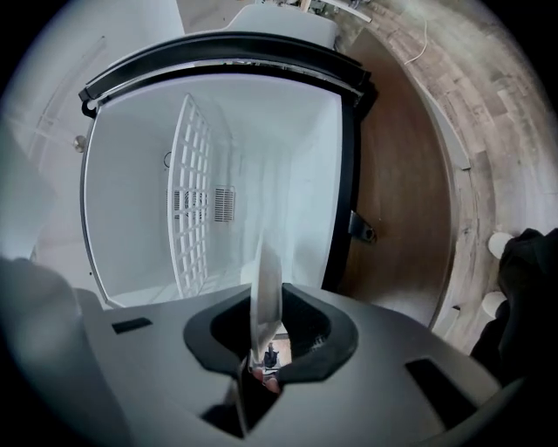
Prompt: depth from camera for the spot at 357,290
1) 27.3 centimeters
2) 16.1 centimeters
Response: 2

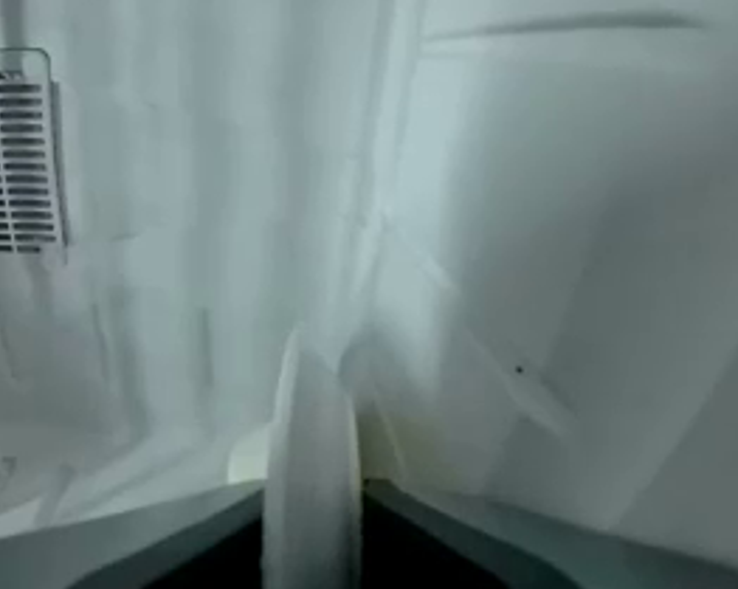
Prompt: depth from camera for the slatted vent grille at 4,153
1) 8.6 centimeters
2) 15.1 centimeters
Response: 2

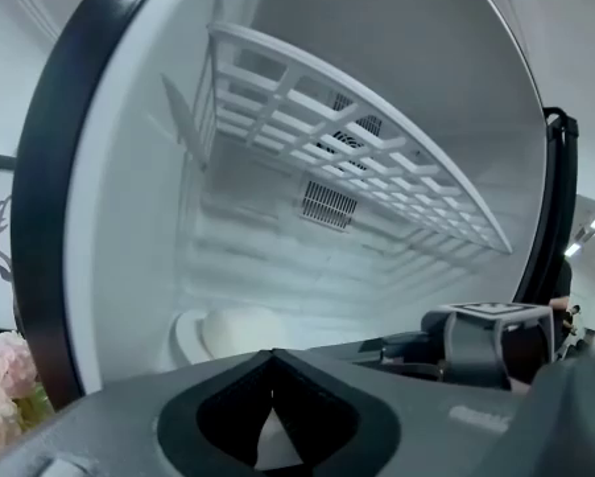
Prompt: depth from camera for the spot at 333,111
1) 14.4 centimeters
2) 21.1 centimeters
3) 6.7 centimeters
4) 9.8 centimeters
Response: 4

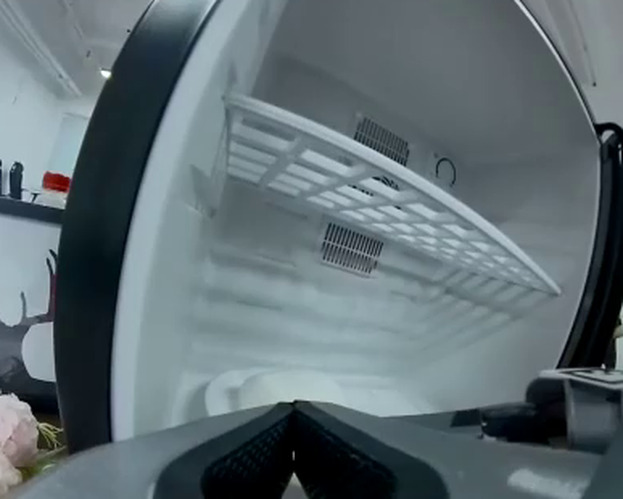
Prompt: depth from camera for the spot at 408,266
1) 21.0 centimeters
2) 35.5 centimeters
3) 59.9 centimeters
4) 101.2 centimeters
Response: 2

